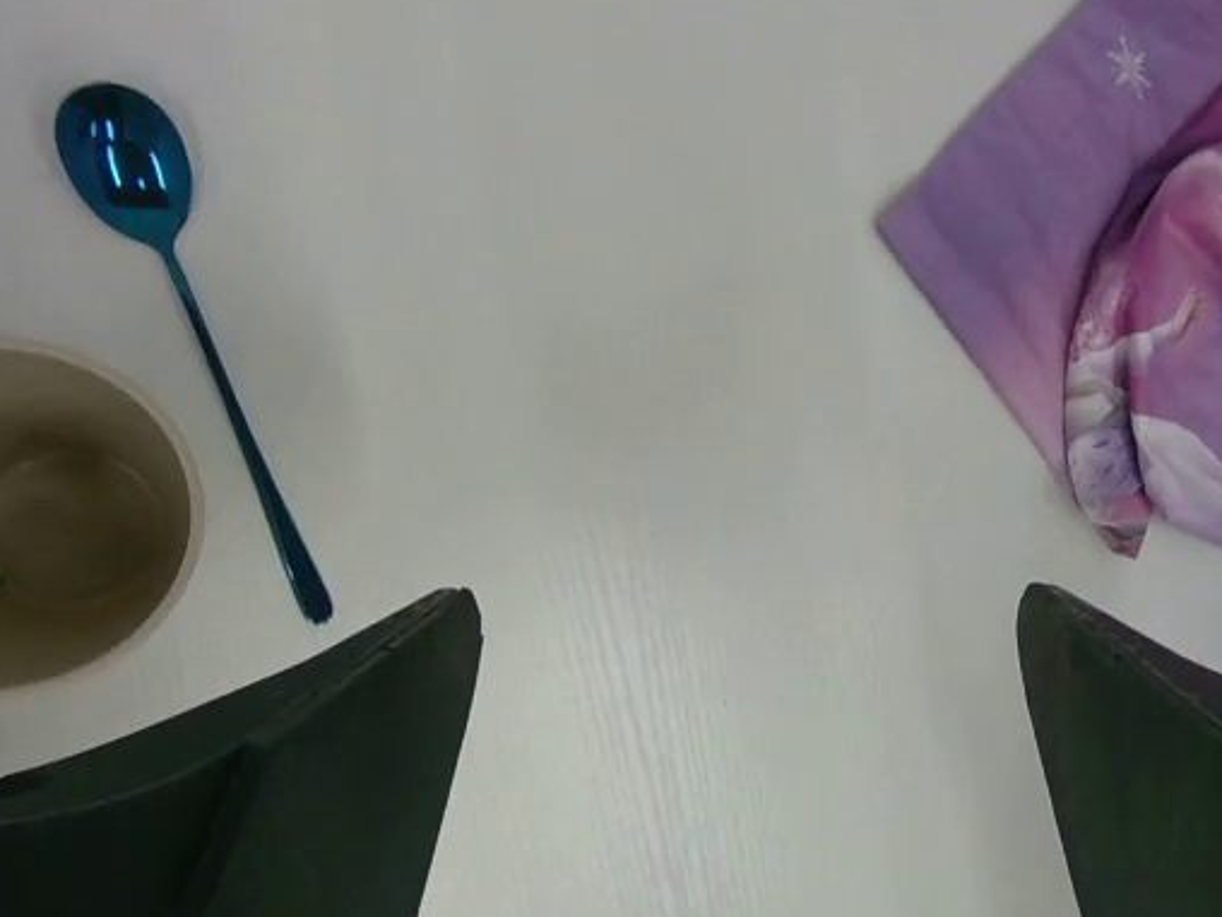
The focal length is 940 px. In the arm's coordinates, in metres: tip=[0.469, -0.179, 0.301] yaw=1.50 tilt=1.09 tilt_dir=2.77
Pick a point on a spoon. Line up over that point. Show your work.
Spoon: pixel (119, 145)
Where the gripper would land: (431, 617)
Error right in the picture ≈ -0.122 m
Error up in the picture ≈ 0.170 m
Picture right, in the arm's axes = (cos(yaw), sin(yaw)) = (cos(1.50), sin(1.50)) = (0.071, 0.997)
Picture up, in the arm's axes = (-sin(yaw), cos(yaw)) = (-0.997, 0.071)
Move = error right × picture right + error up × picture up = -0.122 × (0.071, 0.997) + 0.170 × (-0.997, 0.071) = (-0.178, -0.110) m
Target = tip + move = (0.469, -0.179) + (-0.178, -0.110) = (0.291, -0.289) m
Distance to move = √((-0.178)² + (-0.110)²) = 0.209 m
Lined up to begin with (within 0.02 m)? 0.209 ≥ 0.02, so no
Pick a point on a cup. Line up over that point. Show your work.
Cup: pixel (78, 482)
Where the gripper would land: (431, 617)
Error right in the picture ≈ -0.128 m
Error up in the picture ≈ 0.048 m
Picture right, in the arm's axes = (cos(yaw), sin(yaw)) = (cos(1.50), sin(1.50)) = (0.071, 0.997)
Picture up, in the arm's axes = (-sin(yaw), cos(yaw)) = (-0.997, 0.071)
Move = error right × picture right + error up × picture up = -0.128 × (0.071, 0.997) + 0.048 × (-0.997, 0.071) = (-0.057, -0.124) m
Target = tip + move = (0.469, -0.179) + (-0.057, -0.124) = (0.412, -0.303) m
Distance to move = √((-0.057)² + (-0.124)²) = 0.136 m
Lined up to begin with (within 0.02 m)? 0.136 ≥ 0.02, so no
